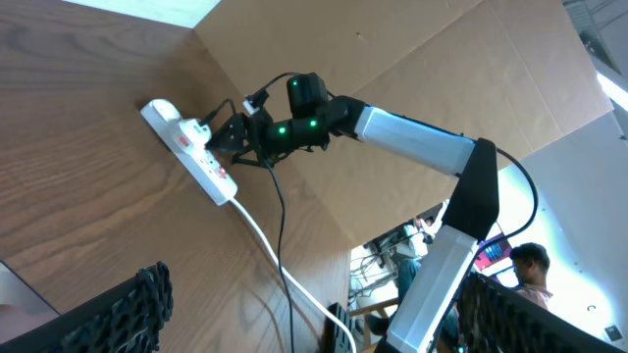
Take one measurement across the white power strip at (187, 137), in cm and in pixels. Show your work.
True size ≈ 20.6 cm
Opposite edges: (156, 99), (235, 193)
Size in the image = √((235 − 156)² + (193 − 99)²) = 123 px
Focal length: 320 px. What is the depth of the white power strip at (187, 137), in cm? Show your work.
Depth = focal length × true size / size in the image = 320 × 20.6 / 123 = 53.6 cm
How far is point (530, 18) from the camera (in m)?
0.753
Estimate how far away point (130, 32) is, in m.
0.632
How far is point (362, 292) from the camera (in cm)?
271.5
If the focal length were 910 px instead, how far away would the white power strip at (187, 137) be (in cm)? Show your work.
Depth = focal length × true size / size in the image = 910 × 20.6 / 123 = 152.4 cm
